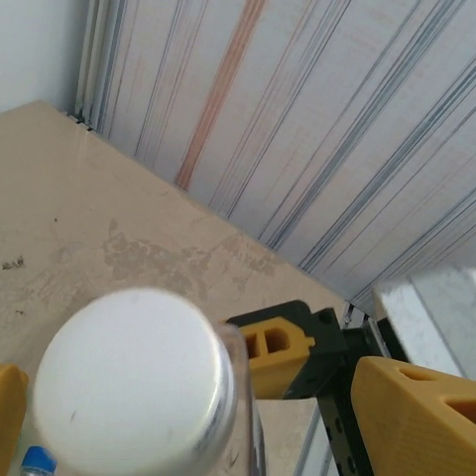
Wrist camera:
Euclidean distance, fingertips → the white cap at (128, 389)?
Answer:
around 2.6 cm
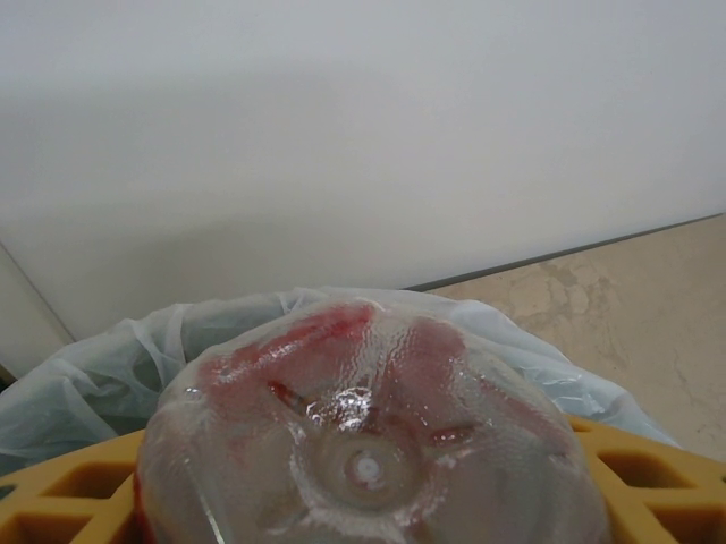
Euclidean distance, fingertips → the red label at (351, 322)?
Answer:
around 3.3 cm
